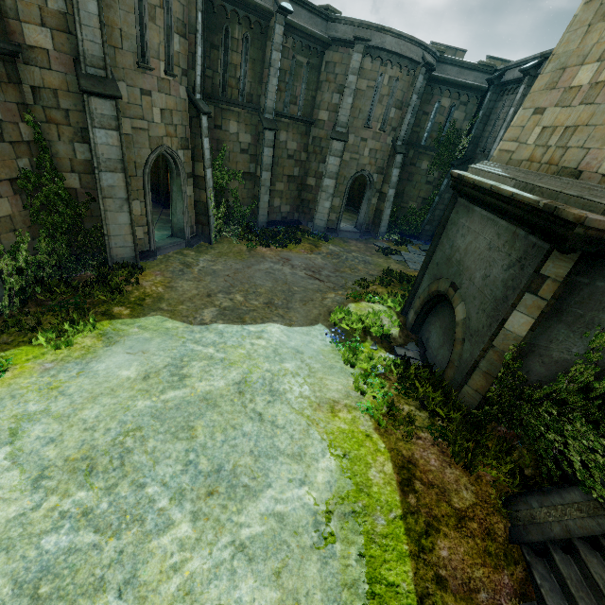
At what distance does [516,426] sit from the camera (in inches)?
263

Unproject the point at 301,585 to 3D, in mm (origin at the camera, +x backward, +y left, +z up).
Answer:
(-4020, 19, -3762)

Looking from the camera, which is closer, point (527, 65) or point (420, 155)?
point (527, 65)

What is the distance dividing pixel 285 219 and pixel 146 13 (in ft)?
36.5

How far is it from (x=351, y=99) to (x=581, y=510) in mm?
18230

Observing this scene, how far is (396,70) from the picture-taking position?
1606 centimetres

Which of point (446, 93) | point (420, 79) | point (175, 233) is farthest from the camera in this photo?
point (446, 93)

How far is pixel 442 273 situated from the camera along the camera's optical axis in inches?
352

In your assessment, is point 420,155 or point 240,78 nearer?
point 240,78

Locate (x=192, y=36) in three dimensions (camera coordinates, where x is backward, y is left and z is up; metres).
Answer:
(-10.67, 3.89, 9.39)

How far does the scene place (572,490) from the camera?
5.25 meters

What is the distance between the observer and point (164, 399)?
19.9 feet

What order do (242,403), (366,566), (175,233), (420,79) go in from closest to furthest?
1. (366,566)
2. (242,403)
3. (175,233)
4. (420,79)

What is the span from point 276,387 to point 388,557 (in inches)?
139

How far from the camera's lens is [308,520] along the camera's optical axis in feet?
15.4

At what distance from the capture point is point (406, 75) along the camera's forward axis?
54.0 ft

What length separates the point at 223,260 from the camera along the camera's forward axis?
42.8 ft

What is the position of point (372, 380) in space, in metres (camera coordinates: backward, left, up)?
(-7.64, -1.78, -1.97)

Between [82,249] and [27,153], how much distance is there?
3.04 m

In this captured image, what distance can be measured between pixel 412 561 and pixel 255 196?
1618cm

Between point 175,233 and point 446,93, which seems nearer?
point 175,233

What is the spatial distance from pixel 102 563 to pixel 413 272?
1529 cm

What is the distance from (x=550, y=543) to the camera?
4898mm
